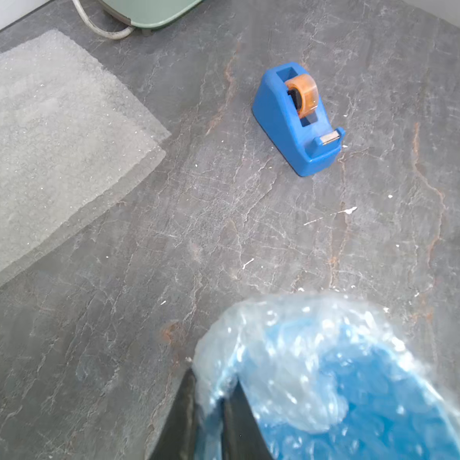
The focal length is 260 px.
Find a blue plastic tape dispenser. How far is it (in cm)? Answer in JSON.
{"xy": [289, 112], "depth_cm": 28.5}
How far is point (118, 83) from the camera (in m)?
0.336
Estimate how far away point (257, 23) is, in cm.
40.1
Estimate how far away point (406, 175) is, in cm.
31.5
